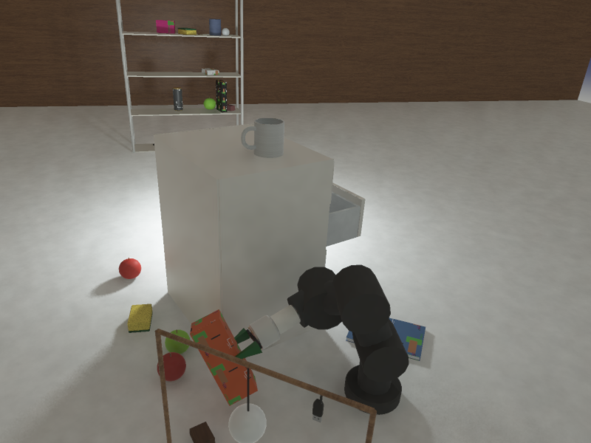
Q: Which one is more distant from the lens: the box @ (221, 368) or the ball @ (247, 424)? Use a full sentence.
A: For the box @ (221, 368) versus the ball @ (247, 424), the deeper object is the box.
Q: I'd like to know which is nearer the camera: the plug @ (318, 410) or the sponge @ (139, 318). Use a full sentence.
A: Between the plug @ (318, 410) and the sponge @ (139, 318), the one more in the foreground is the plug.
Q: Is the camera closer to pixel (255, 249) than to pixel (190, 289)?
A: Yep
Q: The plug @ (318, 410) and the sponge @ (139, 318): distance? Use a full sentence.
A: The distance from the plug @ (318, 410) to the sponge @ (139, 318) is 79 cm.
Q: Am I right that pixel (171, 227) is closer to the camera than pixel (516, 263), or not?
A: Yep
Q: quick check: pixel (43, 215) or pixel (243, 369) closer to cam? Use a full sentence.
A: Between pixel (43, 215) and pixel (243, 369), the one more in the foreground is pixel (243, 369).
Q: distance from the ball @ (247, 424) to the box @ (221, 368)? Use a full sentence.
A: Going straight from the ball @ (247, 424) to the box @ (221, 368) covers 31 cm.
